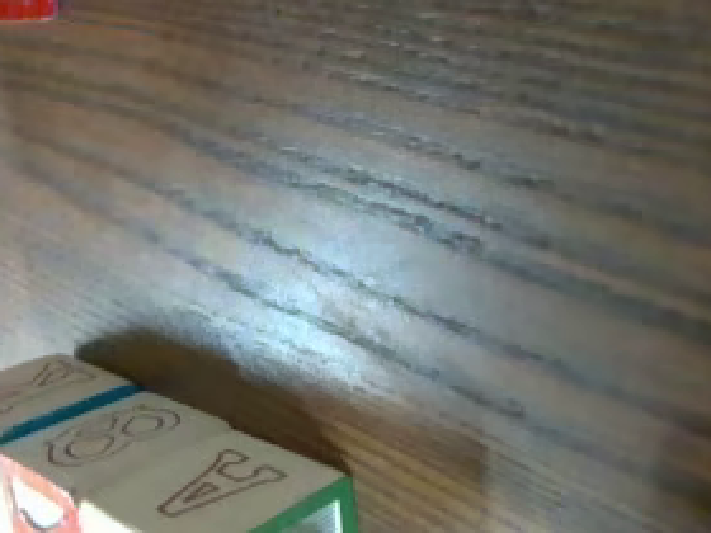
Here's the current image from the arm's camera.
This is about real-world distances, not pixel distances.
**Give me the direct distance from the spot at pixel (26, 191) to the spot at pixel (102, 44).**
5.2 centimeters

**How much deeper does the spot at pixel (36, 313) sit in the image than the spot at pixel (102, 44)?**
5.0 centimeters

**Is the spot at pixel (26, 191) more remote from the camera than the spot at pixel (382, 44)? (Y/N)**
Y

